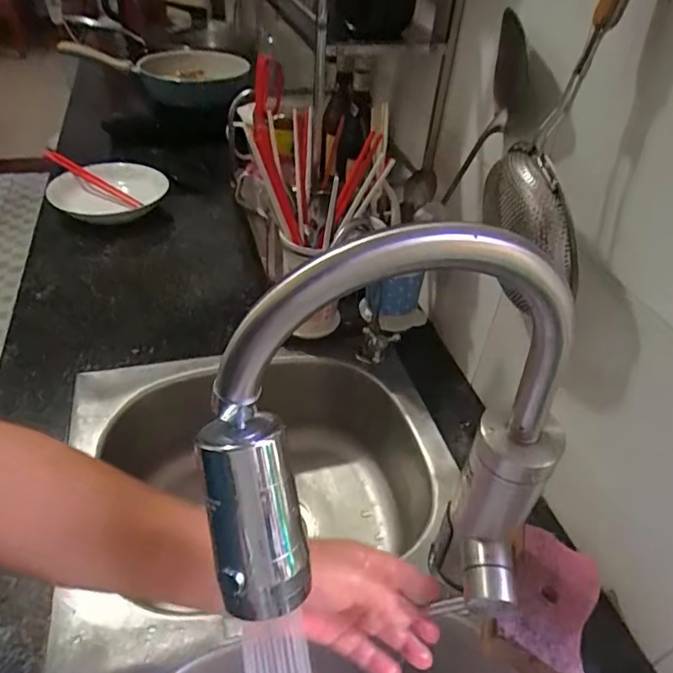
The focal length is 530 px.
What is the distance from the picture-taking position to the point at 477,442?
0.37 m

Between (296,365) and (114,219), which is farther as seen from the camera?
(114,219)

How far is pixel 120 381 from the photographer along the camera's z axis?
648 mm

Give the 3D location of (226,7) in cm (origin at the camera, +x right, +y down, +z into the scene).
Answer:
(-44.0, -132.0, 213.7)

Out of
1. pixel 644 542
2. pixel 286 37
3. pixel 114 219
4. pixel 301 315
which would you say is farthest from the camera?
pixel 114 219

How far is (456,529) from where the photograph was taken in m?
0.44

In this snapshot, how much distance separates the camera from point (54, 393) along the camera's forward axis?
66.9 cm

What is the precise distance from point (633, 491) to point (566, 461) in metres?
0.07

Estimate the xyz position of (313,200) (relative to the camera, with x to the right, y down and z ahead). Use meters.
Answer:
(-0.029, -0.170, 0.663)

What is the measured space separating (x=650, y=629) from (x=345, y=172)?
71.3cm

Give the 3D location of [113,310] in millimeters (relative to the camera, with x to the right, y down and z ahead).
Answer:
(-332, -38, 792)

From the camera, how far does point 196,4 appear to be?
1.88 meters

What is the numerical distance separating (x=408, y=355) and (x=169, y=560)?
0.46m

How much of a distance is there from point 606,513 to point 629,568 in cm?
4.9

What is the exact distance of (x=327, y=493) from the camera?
2.332 feet

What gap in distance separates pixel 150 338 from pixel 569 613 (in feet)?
1.92

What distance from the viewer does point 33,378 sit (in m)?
0.67

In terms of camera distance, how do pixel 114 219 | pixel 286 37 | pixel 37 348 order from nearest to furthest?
1. pixel 37 348
2. pixel 286 37
3. pixel 114 219

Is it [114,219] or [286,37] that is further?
[114,219]

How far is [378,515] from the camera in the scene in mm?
696

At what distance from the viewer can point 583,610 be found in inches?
17.22

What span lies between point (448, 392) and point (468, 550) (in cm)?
30.9

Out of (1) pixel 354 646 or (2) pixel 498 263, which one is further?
(1) pixel 354 646
